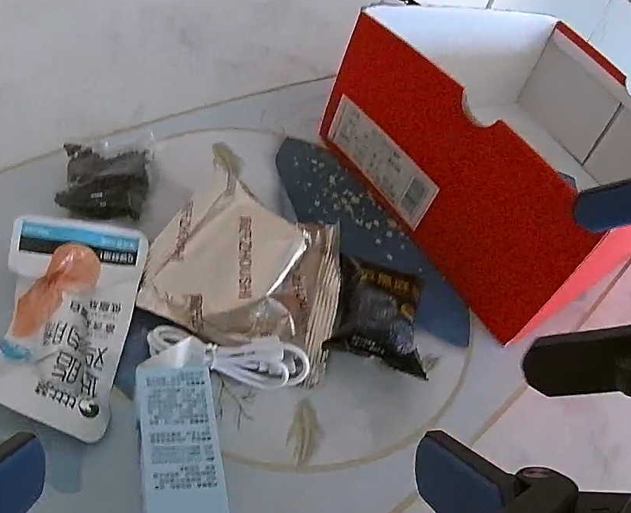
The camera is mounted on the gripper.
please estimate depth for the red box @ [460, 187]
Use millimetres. ~332 millimetres.
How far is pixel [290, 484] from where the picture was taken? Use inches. ~9.5 inches.
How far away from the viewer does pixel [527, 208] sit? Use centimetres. ~30.1 centimetres.
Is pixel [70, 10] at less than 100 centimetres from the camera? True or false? True.
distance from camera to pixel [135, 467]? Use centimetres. ~22.0 centimetres.
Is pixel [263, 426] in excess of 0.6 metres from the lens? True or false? False.
